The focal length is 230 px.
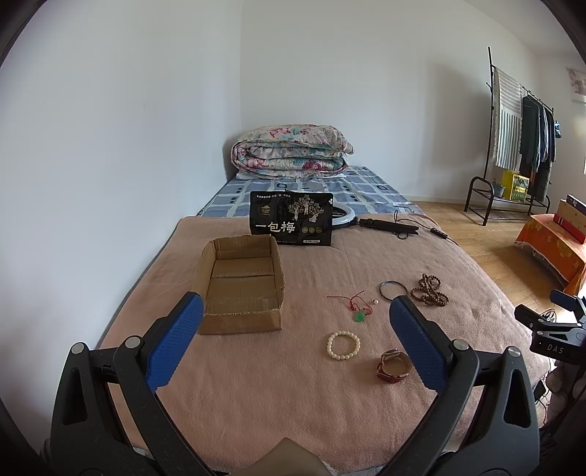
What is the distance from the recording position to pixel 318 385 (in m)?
0.286

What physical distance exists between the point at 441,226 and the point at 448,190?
71.5cm

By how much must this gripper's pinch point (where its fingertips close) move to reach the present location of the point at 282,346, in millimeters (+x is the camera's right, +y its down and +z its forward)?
(-18, 165, 224)

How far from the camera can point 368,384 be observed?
279 mm

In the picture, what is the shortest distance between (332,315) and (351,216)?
1.408 ft

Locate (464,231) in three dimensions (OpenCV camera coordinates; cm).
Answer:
(135.3, 0.3, 141.6)

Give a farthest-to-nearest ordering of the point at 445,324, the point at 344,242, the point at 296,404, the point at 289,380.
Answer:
the point at 344,242
the point at 445,324
the point at 289,380
the point at 296,404

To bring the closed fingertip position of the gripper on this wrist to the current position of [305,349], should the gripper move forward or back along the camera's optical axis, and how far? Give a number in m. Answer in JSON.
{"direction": "forward", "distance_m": 0.218}

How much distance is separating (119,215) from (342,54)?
186.9 cm

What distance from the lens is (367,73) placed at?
4.765ft

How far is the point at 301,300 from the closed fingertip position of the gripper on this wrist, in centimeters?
34.4

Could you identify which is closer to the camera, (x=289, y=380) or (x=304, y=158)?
(x=289, y=380)

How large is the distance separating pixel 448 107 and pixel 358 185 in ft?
4.655

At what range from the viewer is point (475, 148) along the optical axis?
1.677 m

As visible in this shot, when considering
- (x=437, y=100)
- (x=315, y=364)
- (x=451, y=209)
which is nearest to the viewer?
(x=315, y=364)

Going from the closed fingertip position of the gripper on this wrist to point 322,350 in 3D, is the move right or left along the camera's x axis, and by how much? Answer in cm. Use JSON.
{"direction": "right", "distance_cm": 4.9}

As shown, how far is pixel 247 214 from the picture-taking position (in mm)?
873

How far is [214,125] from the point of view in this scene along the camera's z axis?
3.475ft

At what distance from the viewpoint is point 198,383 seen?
0.276 m

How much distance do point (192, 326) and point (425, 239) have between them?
75.8 centimetres

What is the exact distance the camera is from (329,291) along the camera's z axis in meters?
0.480

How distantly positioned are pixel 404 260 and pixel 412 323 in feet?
1.799

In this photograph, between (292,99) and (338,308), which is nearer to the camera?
(338,308)

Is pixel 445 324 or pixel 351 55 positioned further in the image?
pixel 351 55

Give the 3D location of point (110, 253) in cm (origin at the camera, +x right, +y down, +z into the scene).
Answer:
(-42.3, 5.3, 39.5)

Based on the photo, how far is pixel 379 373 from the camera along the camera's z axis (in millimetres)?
286

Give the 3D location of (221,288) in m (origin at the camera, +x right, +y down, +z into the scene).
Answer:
(-0.161, 0.130, 0.479)
